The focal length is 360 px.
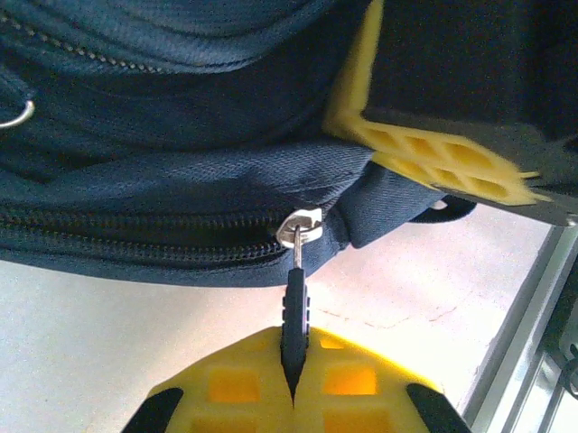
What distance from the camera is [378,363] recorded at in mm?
72

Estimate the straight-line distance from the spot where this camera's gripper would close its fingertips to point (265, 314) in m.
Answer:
0.06

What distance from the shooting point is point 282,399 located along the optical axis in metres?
0.06

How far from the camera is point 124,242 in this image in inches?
4.29

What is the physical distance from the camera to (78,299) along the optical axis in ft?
0.41

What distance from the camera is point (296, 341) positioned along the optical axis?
0.250 ft

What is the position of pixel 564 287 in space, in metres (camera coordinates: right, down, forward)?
(0.198, 0.051, 0.253)

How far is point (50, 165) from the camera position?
0.349 feet

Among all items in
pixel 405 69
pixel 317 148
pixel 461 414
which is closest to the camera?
pixel 405 69

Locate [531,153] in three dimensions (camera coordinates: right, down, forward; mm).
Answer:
(44, -11, 63)

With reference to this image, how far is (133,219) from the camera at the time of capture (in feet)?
0.35

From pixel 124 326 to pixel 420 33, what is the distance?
131 mm

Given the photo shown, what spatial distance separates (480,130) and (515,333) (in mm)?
215

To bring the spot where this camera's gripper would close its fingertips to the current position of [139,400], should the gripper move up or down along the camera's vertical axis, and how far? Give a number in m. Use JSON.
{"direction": "down", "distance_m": 0.033}

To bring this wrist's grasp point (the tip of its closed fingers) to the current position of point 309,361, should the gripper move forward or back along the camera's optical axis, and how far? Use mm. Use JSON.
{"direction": "back", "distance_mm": 20}

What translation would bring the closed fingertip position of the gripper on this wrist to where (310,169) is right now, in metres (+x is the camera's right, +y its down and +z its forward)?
(0.004, -0.048, 0.010)

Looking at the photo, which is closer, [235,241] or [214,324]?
[235,241]

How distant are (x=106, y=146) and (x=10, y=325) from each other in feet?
0.23

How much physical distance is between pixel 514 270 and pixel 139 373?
0.743ft

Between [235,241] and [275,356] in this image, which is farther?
[235,241]

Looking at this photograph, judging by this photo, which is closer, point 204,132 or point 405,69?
point 405,69

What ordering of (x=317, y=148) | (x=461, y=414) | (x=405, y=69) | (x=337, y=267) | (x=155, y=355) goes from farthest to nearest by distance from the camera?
(x=461, y=414), (x=337, y=267), (x=155, y=355), (x=317, y=148), (x=405, y=69)

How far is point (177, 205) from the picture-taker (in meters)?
0.11

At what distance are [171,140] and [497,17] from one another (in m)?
0.09

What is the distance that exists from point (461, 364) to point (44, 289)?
0.21m

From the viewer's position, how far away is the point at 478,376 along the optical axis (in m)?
0.21

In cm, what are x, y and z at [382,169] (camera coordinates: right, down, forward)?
(3.1, -1.6, 11.9)
